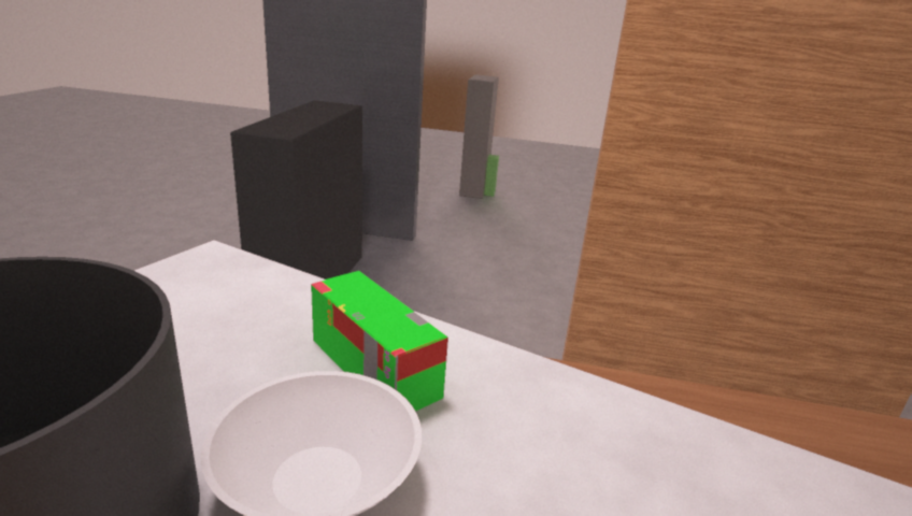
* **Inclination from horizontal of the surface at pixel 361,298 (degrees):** 0
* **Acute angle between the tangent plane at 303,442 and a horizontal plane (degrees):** 41
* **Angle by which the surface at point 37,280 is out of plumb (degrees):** 0
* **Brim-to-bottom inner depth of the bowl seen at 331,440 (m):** 0.030
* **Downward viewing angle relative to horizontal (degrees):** 25
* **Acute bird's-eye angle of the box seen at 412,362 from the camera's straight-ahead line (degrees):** 41
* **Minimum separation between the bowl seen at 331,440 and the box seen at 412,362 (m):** 0.008
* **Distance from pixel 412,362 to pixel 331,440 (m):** 0.063
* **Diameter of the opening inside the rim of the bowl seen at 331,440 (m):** 0.101
